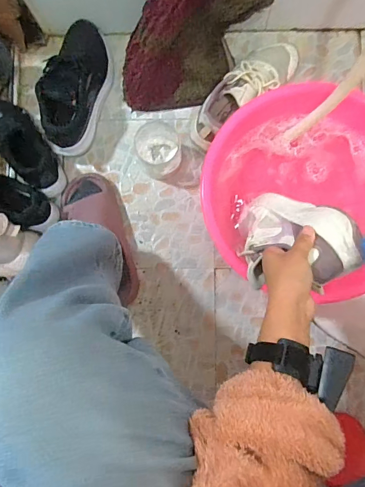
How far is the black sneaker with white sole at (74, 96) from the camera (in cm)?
68.6
